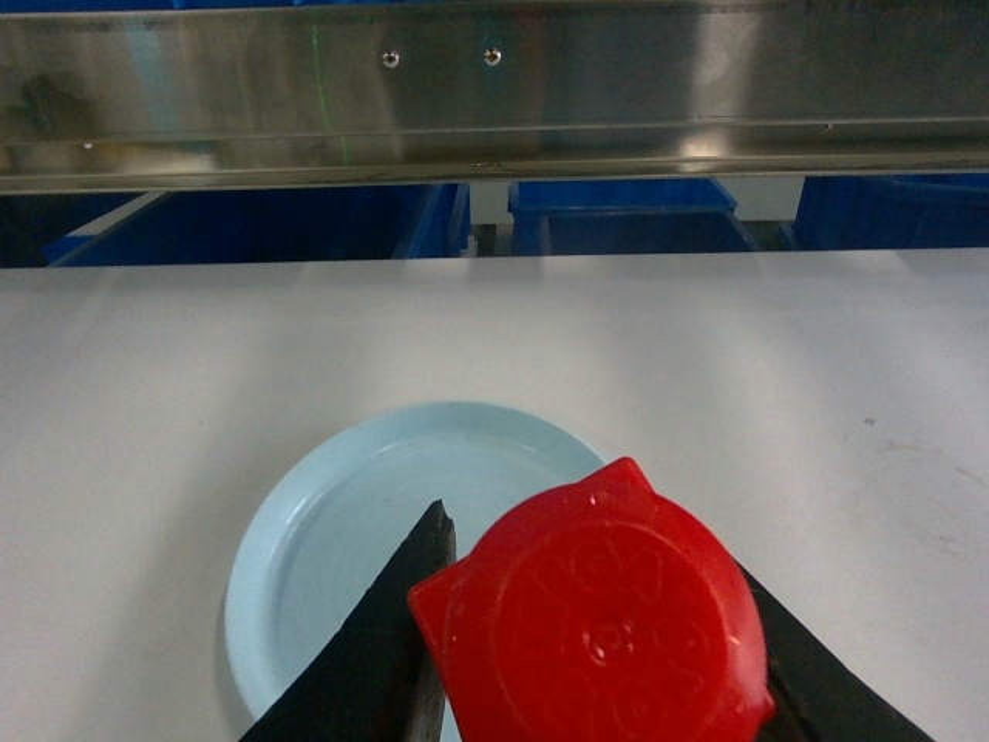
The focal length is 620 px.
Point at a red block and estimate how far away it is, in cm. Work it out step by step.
Position in the image: (594, 617)
Endpoints: (446, 693), (743, 578)
Size in pixels = √((743 - 446)² + (693 - 578)²) = 318 px
Real size ≈ 3.2 cm
Distance from the camera = focal length × real size / size in pixels = 620 × 3.2 / 318 = 6.2 cm
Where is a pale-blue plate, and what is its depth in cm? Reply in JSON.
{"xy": [331, 541], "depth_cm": 29.1}
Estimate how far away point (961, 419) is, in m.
0.35
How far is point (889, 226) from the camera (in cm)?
72.1
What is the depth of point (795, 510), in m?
0.31
